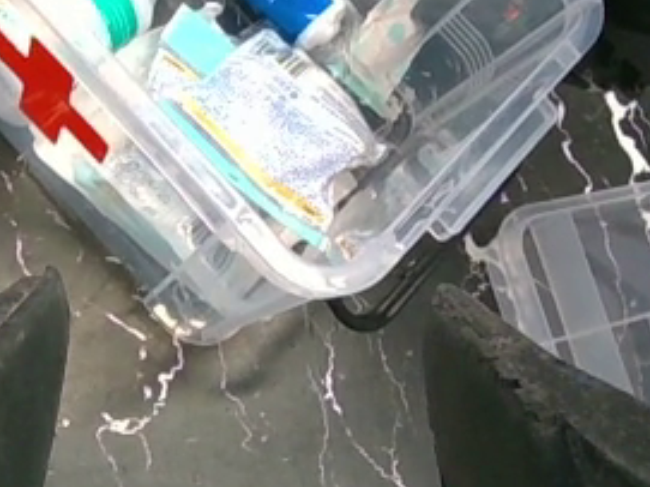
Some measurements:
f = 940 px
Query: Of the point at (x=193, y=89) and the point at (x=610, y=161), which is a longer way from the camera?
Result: The point at (x=610, y=161).
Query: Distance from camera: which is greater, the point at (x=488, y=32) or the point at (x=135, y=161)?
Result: The more distant is the point at (x=488, y=32).
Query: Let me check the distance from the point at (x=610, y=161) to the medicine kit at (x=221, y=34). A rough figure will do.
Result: It comes to 0.21 meters.
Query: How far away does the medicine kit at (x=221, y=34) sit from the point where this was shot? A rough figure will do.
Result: The depth is 0.37 meters.
